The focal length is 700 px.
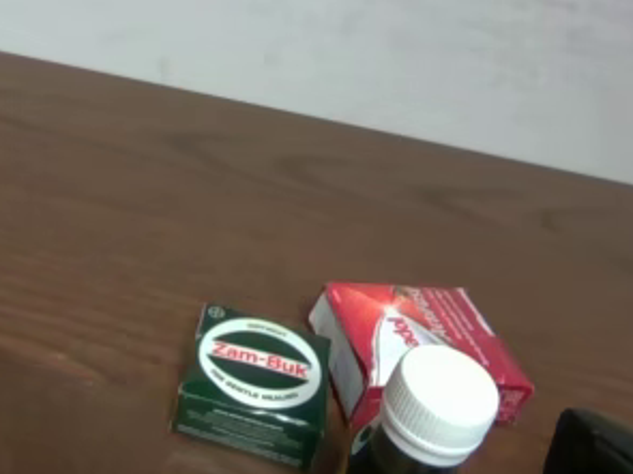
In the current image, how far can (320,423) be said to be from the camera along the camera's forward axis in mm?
300

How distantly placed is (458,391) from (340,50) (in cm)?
42.5

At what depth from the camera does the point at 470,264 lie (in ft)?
1.588

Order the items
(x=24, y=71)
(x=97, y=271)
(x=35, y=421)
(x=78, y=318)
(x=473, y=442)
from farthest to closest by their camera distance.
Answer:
(x=24, y=71)
(x=97, y=271)
(x=78, y=318)
(x=35, y=421)
(x=473, y=442)

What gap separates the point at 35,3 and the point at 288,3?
0.209m

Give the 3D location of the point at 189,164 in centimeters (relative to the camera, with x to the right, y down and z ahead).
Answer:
(-9.2, -5.3, 49.4)

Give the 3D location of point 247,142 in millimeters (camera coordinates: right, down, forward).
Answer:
(-55, -74, 545)

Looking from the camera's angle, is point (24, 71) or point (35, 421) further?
point (24, 71)

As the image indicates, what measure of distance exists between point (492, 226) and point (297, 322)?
214 mm

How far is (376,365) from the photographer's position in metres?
0.319

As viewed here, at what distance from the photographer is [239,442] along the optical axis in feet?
0.983

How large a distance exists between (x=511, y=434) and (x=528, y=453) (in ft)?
0.037

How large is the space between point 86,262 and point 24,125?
162mm

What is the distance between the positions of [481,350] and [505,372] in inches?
0.54

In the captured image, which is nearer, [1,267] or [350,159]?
[1,267]

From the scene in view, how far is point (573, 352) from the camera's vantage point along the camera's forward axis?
43.3 centimetres

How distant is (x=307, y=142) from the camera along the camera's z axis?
1.878ft

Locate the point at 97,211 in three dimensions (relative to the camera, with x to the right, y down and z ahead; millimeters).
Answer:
(-135, -16, 416)

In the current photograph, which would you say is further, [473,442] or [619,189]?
[619,189]

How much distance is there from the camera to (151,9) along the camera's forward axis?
0.549 meters

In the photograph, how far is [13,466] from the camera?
261 millimetres

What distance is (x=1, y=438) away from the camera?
0.269 m

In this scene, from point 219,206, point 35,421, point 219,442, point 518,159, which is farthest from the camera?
point 518,159
